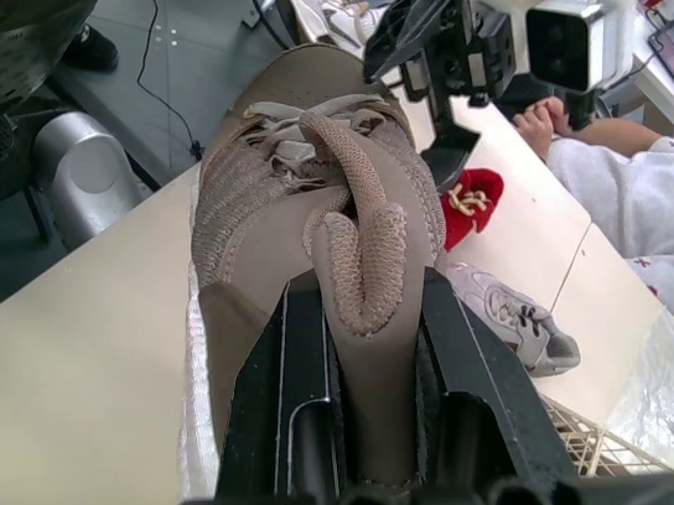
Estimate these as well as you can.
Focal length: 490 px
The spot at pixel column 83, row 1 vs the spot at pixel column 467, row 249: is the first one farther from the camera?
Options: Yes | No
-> No
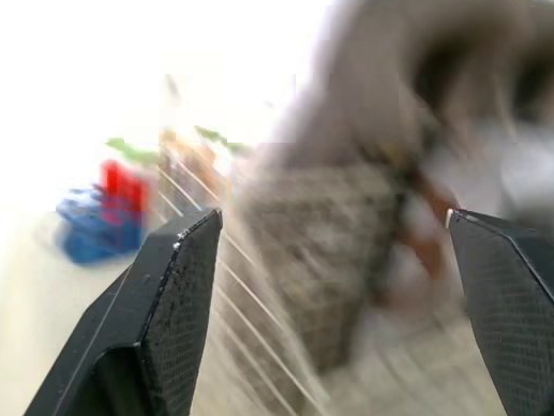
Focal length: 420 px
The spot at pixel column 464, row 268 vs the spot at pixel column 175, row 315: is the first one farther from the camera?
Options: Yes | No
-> Yes
